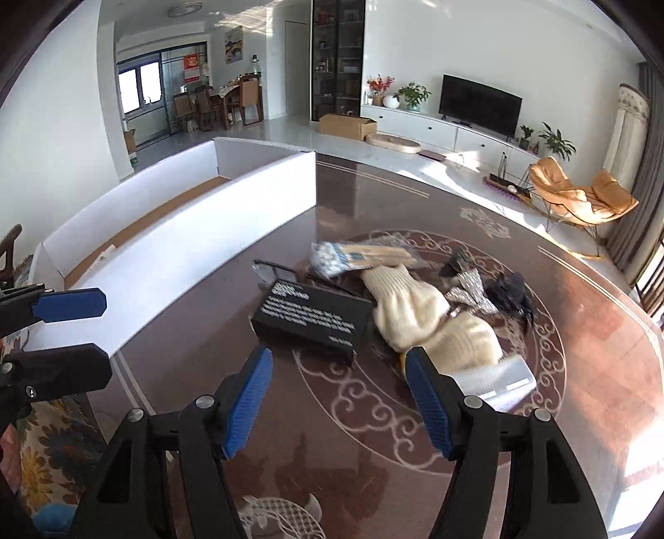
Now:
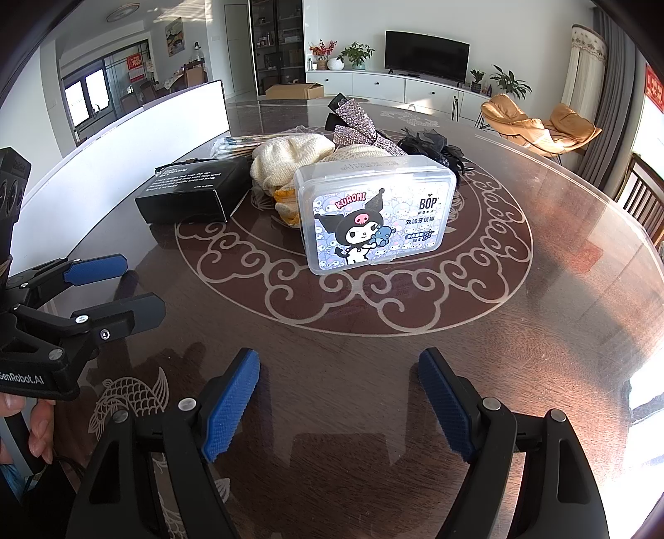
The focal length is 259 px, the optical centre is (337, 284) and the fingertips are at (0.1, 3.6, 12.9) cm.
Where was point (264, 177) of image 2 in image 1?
[392, 336]
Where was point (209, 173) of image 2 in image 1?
[340, 318]
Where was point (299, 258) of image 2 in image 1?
[416, 417]
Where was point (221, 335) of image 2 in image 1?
[364, 475]
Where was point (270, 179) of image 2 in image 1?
[399, 341]
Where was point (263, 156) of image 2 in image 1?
[389, 309]
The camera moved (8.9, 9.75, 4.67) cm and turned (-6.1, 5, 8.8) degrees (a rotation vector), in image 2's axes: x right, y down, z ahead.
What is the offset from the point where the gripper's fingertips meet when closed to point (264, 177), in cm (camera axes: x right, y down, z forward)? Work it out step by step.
Match in image 1: (392, 336)
Lens distortion: too large to triangulate
Depth by eye ~ 18.3 cm
Right of the camera ~ -5.7 cm
Down from the camera ~ -8.3 cm
Offset = (right, down, depth) - fingertips = (-5.7, -8.3, 18.3) - (0.1, 3.6, 12.9) = (-5.8, -11.9, 5.4) cm
If I closed now, would that point be between the fingertips? no
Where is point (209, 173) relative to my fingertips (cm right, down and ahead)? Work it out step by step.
Match in image 1: (340, 318)
Lens distortion: too large to triangulate
Depth by eye ~ 17.8 cm
Right of the camera ~ -10.5 cm
Down from the camera ~ -9.1 cm
Offset = (right, down, depth) - fingertips = (-10.5, -9.1, 17.8) - (0.1, 3.6, 12.9) = (-10.6, -12.7, 4.9) cm
If I closed now, would that point be between the fingertips? no
